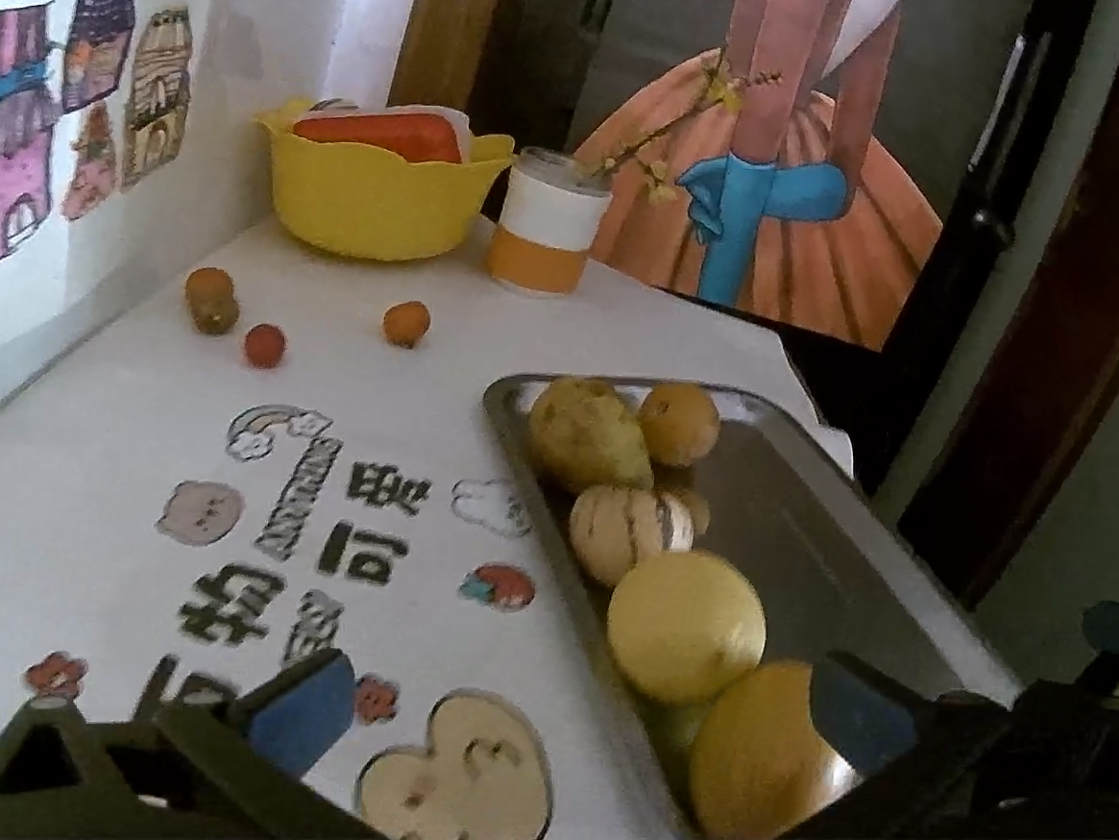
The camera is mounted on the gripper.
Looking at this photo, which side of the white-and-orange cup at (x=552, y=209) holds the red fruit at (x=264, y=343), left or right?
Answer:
left
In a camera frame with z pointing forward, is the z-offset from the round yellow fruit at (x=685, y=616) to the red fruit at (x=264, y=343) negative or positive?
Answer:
positive
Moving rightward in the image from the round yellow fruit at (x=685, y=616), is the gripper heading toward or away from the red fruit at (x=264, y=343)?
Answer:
away from
